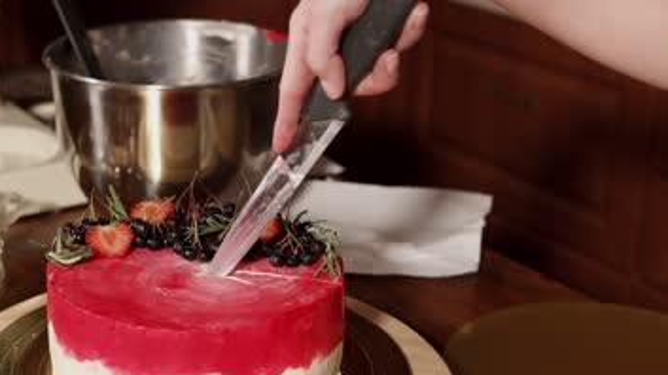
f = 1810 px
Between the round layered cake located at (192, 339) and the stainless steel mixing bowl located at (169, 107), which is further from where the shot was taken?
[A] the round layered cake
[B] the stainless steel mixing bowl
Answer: B
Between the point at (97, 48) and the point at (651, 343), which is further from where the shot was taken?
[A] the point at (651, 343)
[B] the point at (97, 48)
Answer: B
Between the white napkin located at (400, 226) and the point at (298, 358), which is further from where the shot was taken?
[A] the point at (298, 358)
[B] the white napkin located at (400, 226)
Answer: B
